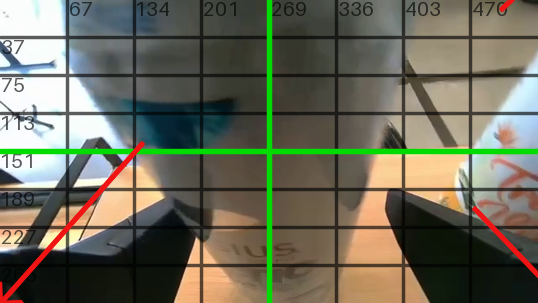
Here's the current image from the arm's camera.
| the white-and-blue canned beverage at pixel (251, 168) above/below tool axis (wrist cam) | 1.4 inches up |
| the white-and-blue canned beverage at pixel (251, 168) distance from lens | 1.9 inches |
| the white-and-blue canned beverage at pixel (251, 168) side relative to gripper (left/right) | left |
